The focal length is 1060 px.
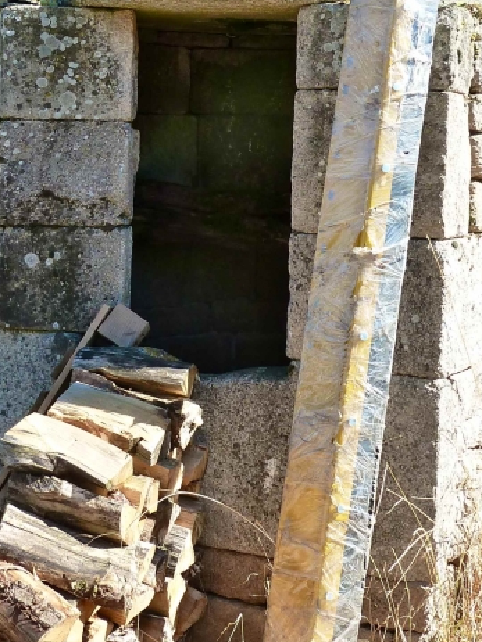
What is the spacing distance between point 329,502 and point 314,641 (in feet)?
1.16

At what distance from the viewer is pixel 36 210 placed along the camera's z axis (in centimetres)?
342

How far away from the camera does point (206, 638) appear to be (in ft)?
12.0

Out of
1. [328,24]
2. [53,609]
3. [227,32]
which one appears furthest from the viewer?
[227,32]

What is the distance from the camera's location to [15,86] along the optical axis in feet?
11.0

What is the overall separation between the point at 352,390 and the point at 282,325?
1.55m

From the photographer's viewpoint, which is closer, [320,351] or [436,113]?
[320,351]

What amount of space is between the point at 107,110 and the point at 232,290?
1093 millimetres

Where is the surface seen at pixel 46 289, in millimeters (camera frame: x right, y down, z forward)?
(-641, -107, 3480)

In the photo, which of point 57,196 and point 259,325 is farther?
point 259,325

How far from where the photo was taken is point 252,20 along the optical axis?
3.69 metres

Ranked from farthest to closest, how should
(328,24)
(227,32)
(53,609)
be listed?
(227,32) → (328,24) → (53,609)

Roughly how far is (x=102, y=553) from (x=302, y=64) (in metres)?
1.55

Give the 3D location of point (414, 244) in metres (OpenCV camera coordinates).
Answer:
(0.53, -0.23, 3.22)

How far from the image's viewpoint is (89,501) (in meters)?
2.68

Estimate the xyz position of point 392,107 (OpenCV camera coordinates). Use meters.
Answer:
(0.37, -0.52, 2.53)

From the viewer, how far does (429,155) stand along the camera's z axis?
317cm

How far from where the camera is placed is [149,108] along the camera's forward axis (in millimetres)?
4050

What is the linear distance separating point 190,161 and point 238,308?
61 cm

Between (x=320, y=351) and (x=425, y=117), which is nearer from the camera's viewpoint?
(x=320, y=351)

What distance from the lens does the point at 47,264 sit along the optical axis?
11.4 ft

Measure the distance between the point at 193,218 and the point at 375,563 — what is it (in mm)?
1481

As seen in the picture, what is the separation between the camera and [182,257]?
418 centimetres
